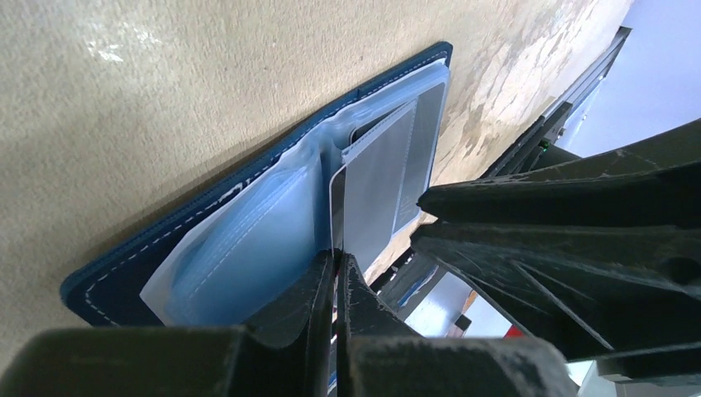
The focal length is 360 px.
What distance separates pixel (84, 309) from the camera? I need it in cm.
8.4
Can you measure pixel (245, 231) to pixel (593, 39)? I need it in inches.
17.9
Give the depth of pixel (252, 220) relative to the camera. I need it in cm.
10.8
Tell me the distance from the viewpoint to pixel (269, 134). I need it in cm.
10.7
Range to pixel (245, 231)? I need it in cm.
10.7
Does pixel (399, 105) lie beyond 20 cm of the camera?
No
